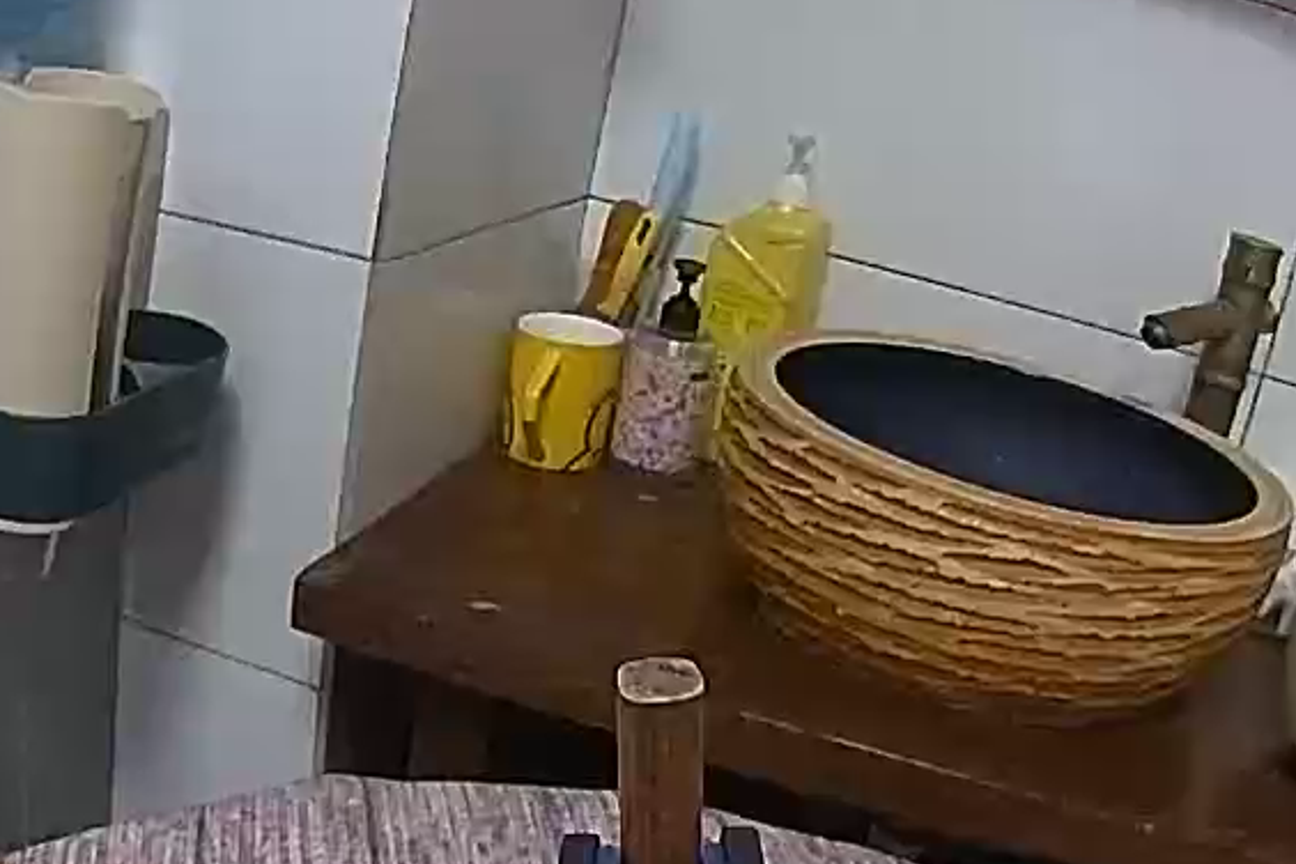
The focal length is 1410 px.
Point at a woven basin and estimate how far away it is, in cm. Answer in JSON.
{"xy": [1032, 543], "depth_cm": 74.0}
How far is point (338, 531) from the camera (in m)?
0.894
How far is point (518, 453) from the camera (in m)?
1.076
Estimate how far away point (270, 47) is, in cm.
80.1
